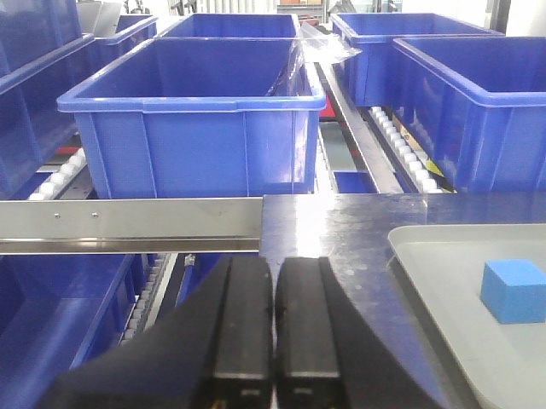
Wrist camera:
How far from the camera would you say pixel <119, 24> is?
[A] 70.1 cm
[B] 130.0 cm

B

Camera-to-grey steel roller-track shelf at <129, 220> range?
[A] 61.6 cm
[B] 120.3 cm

A

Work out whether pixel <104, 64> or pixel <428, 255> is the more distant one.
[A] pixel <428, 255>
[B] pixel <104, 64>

B

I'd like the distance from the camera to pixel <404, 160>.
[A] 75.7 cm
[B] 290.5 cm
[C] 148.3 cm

A

